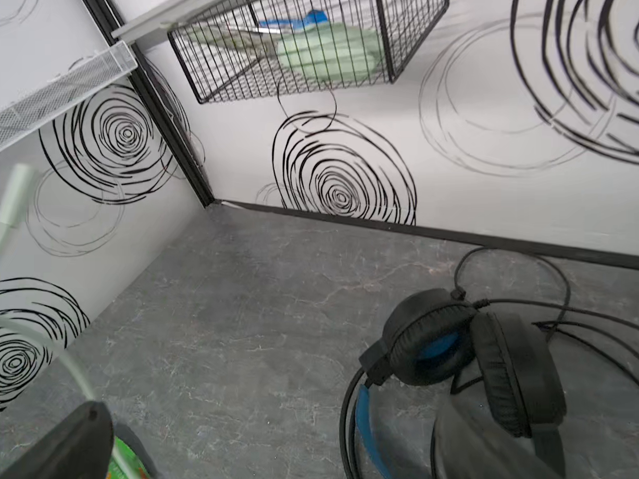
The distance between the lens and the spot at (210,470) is 16 in.
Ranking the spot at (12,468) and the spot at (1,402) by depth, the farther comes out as the spot at (1,402).
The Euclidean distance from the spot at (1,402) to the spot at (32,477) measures 34 in.
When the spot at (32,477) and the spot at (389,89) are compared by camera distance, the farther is the spot at (389,89).
